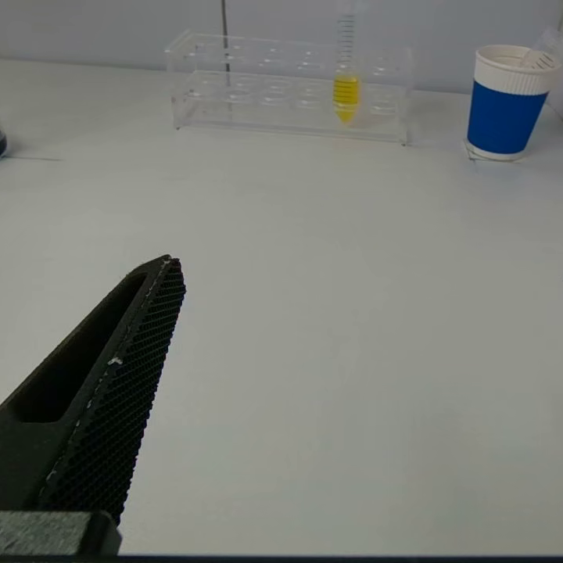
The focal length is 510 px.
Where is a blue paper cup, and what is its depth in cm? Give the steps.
Location: (511, 88)
Opposite edges: (507, 159), (520, 46)
Size in pixels = sqrt((520 - 507)**2 + (159 - 46)**2) = 114 px
Physical size ~ 11.0 cm
Distance from the camera = focal length * physical size / size in pixels = 510 * 11.0 / 114 = 49.2 cm
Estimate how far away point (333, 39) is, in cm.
62.8
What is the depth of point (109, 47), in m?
0.64
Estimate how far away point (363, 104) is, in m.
0.52
